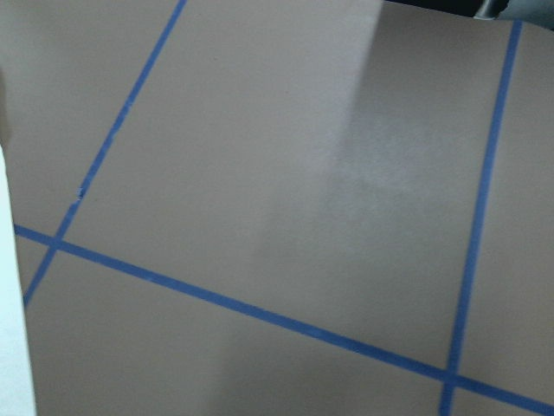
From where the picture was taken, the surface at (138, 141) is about 0.449 metres away.
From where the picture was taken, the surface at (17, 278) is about 0.404 metres away.
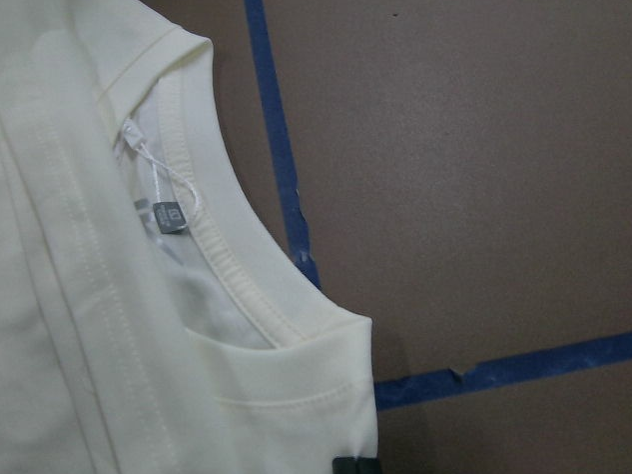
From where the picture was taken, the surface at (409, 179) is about 0.208 metres away.
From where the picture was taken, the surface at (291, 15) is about 0.250 metres away.
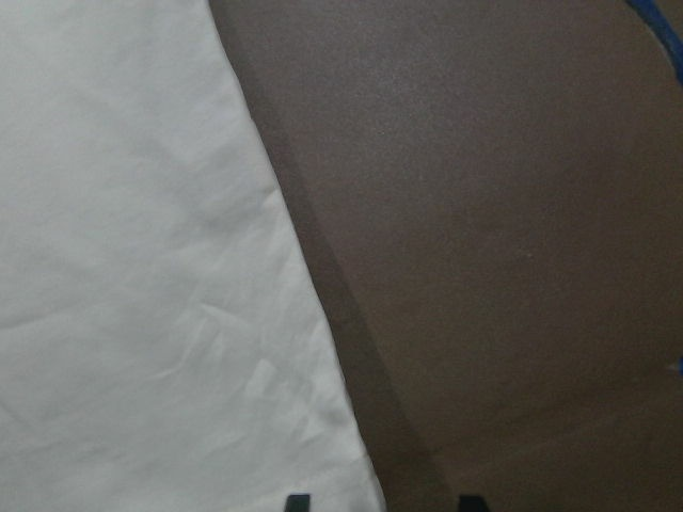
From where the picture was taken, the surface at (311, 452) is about 0.169 metres away.
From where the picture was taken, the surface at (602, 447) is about 0.161 metres away.
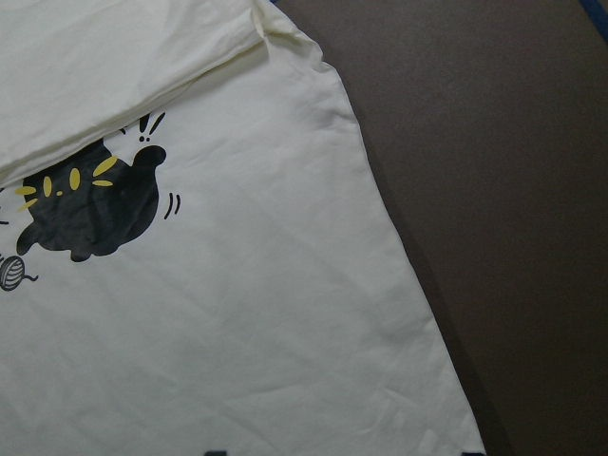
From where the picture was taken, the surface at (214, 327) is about 0.314 metres away.
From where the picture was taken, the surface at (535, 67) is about 0.286 metres away.
